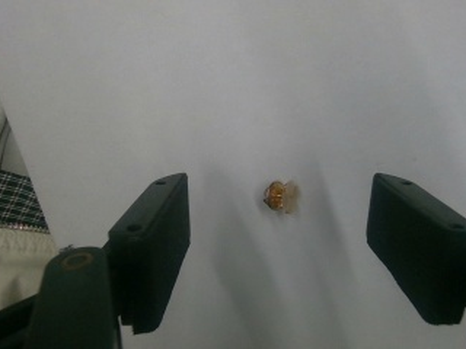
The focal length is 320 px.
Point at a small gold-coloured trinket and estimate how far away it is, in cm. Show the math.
Position in the image: (281, 192)
Edges: (264, 195), (296, 198)
Span in pixels = √((296 - 264)² + (198 - 195)²) = 32 px
Real span ≈ 1.3 cm
Depth = focal length · real span / span in pixels = 320 · 1.3 / 32 = 13.0 cm
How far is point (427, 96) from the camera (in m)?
0.125
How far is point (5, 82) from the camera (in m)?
0.124
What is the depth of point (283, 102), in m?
0.125
